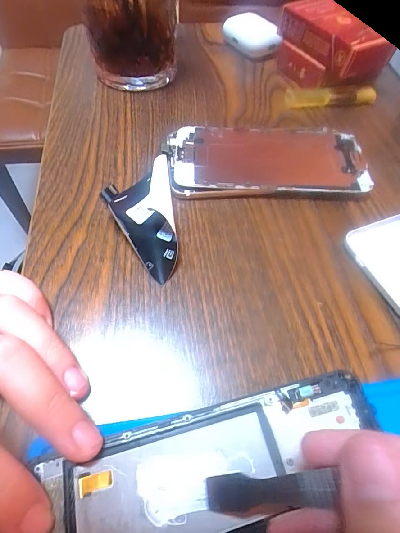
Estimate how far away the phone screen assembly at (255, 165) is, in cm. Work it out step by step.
Endpoints: (167, 163), (363, 157)
Physical size ≈ 14.1 cm
Size in the image = sqrt((363 - 167)^2 + (163 - 157)^2) = 196 px
Focal length ≈ 320 px
Depth = focal length * physical size / size in the image = 320 * 14.1 / 196 = 23.0 cm
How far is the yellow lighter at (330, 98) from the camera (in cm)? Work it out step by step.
Endpoints: (284, 99), (376, 95)
Physical size ≈ 8.1 cm
Size in the image = sqrt((376 - 284)^2 + (99 - 95)^2) = 92 px
Depth = focal length * physical size / size in the image = 320 * 8.1 / 92 = 28.2 cm
